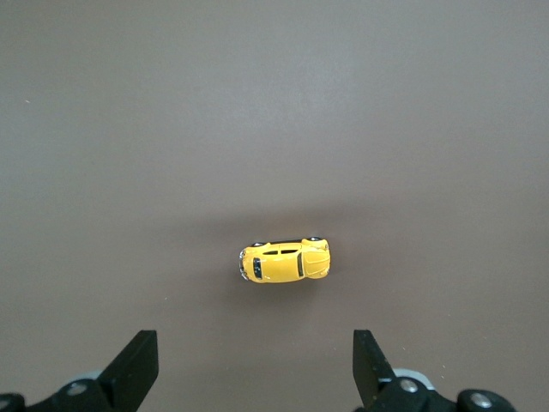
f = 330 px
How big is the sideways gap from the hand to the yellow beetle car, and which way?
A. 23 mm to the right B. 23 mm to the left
A. 23 mm to the right
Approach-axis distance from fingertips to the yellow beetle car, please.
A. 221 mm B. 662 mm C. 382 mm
A. 221 mm
